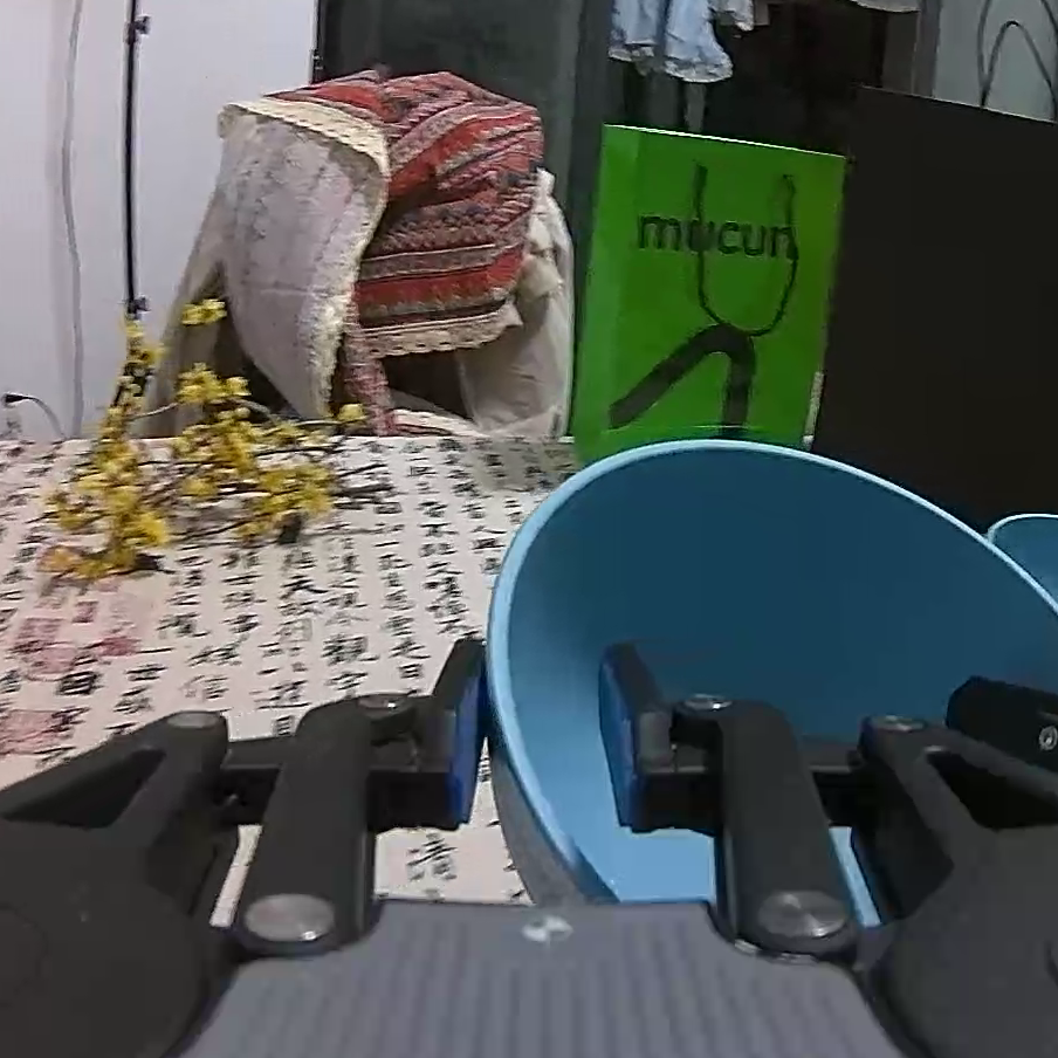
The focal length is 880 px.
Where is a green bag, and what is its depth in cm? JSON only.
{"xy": [716, 235], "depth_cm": 62.8}
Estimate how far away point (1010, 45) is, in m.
2.254
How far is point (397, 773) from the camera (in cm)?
9.4
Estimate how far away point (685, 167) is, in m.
0.607
